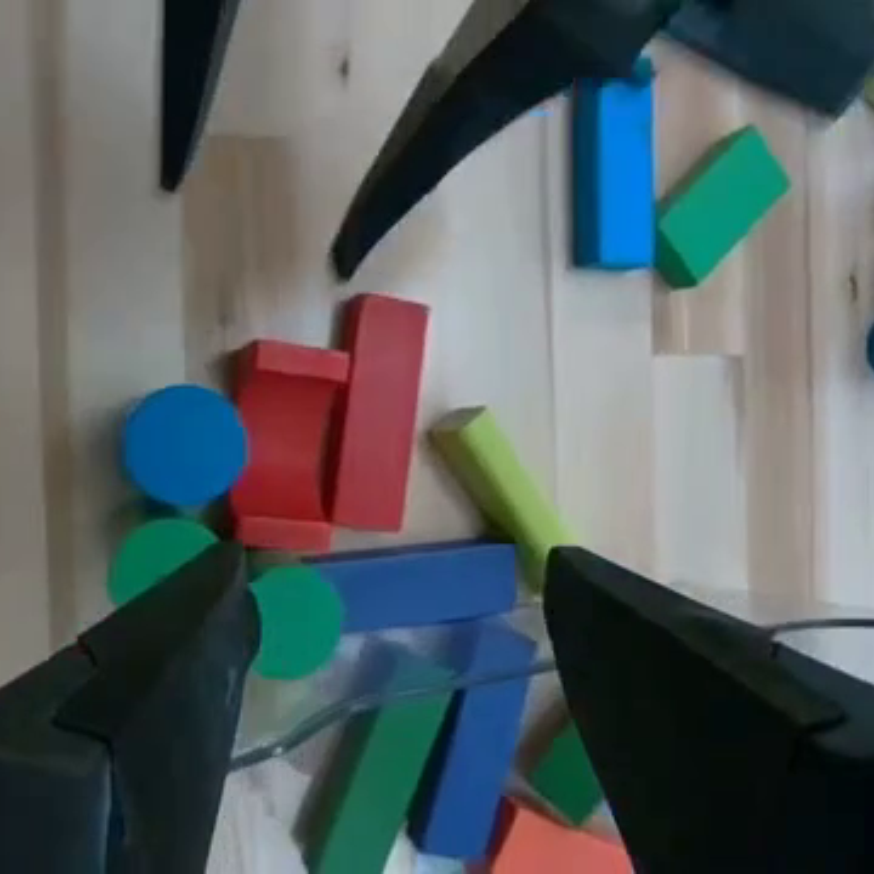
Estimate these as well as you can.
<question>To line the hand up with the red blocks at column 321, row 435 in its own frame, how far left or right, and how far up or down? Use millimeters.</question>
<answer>14 mm to the left, 28 mm down</answer>
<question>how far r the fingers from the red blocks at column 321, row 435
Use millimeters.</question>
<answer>137 mm</answer>
